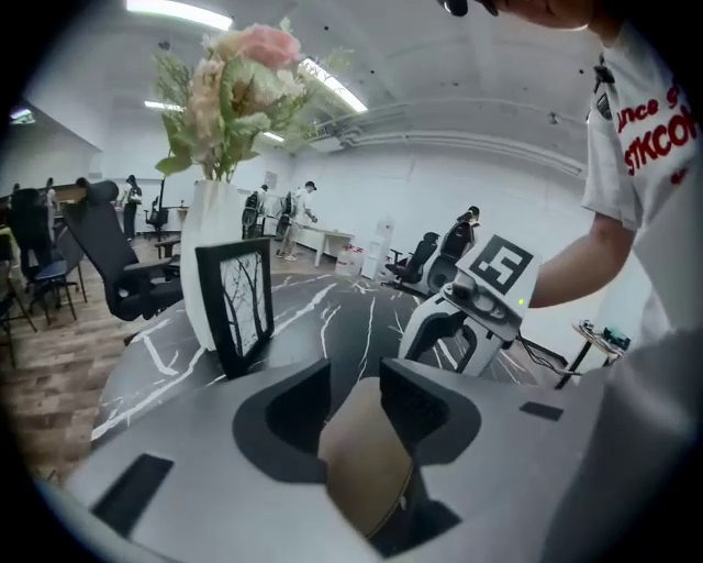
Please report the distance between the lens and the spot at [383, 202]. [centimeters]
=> Approximately 324.6 centimeters
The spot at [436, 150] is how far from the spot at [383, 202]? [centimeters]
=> Approximately 152.1 centimeters
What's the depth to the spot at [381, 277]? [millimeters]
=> Approximately 3170 millimeters
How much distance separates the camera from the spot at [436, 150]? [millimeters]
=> Approximately 2536 millimeters
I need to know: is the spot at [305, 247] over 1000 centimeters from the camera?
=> No
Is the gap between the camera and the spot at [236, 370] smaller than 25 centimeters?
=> Yes
